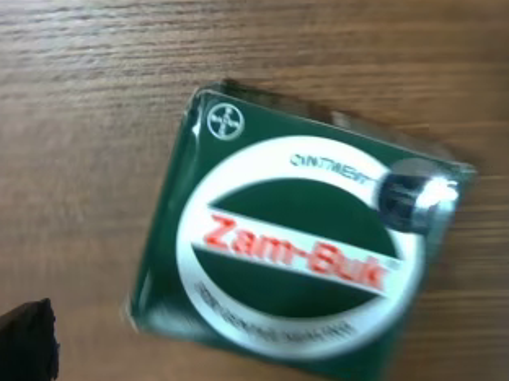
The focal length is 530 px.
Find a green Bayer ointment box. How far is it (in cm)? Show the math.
Pixel: (310, 197)
Edge pixels: (159, 197), (423, 274)
Size in pixels = √((423 − 159)² + (274 − 197)²) = 275 px
True size ≈ 6.4 cm
Distance from the camera = focal length × true size / size in pixels = 530 × 6.4 / 275 = 12.3 cm
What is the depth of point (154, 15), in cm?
13.7
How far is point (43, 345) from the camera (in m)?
0.09
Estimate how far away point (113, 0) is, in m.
0.14
